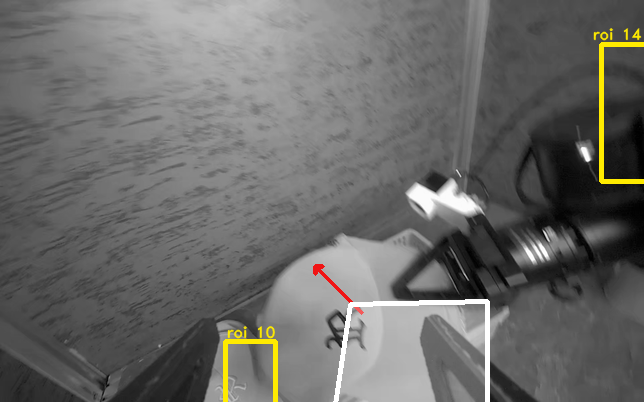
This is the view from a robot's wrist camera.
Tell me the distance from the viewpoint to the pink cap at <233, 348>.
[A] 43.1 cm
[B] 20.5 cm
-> A
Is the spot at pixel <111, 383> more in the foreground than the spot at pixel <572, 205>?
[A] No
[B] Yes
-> A
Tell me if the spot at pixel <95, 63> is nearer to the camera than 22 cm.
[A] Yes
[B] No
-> B
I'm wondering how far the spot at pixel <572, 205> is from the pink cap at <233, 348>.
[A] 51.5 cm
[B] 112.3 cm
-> A
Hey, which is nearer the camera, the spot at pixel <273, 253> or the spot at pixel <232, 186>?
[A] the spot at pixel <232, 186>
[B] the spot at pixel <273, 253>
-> A
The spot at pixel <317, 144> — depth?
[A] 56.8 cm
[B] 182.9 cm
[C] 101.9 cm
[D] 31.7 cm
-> A
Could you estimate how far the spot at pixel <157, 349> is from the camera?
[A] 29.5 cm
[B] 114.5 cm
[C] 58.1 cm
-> C
